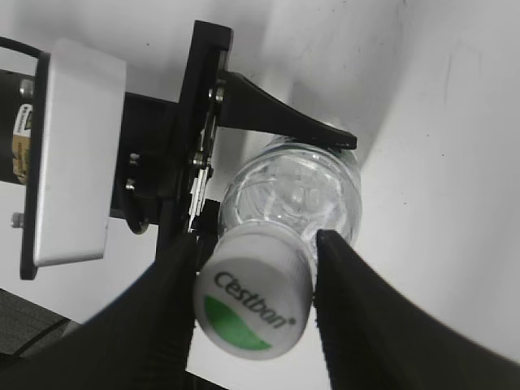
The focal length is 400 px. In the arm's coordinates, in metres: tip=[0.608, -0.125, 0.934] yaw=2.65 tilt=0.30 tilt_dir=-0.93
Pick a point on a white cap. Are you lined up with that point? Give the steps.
White cap: at (253, 288)
Where the gripper would land: (258, 263)
Gap right in the picture: about 0.003 m
Gap up in the picture: about 0.004 m
Picture right, in the arm's axes = (cos(yaw), sin(yaw)) = (cos(2.65), sin(2.65)) = (-0.882, 0.472)
Picture up, in the arm's axes = (-sin(yaw), cos(yaw)) = (-0.472, -0.882)
Move = gap right * picture right + gap up * picture up = 0.003 * (-0.882, 0.472) + 0.004 * (-0.472, -0.882) = (-0.005, -0.002) m
Target = tip + move = (0.608, -0.125) + (-0.005, -0.002) = (0.603, -0.127) m
Distance to move = sqrt((-0.005)^2 + (-0.002)^2) = 0.005 m
Lined up (within 0.02 m)? 0.005 < 0.02, so yes
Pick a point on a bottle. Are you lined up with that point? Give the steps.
Bottle: at (296, 190)
Where the gripper would land: (258, 263)
Gap right in the picture: about 0.005 m
Gap up in the picture: about 0.010 m
Picture right, in the arm's axes = (cos(yaw), sin(yaw)) = (cos(2.65), sin(2.65)) = (-0.882, 0.472)
Picture up, in the arm's axes = (-sin(yaw), cos(yaw)) = (-0.472, -0.882)
Move = gap right * picture right + gap up * picture up = 0.005 * (-0.882, 0.472) + 0.010 * (-0.472, -0.882) = (-0.009, -0.006) m
Target = tip + move = (0.608, -0.125) + (-0.009, -0.006) = (0.599, -0.131) m
Distance to move = sqrt((-0.009)^2 + (-0.006)^2) = 0.011 m
Lined up (within 0.02 m)? 0.011 < 0.02, so yes
